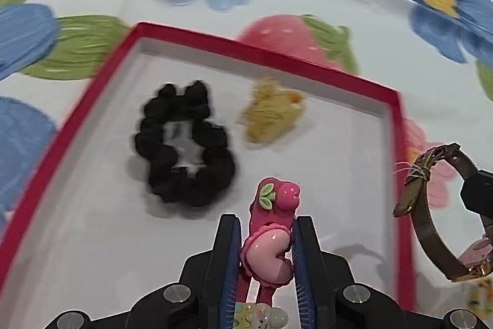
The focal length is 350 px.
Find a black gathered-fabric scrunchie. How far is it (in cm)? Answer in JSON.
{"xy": [171, 183], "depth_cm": 19.1}
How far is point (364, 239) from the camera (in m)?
0.21
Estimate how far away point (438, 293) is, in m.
0.20
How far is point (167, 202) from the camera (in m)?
0.19
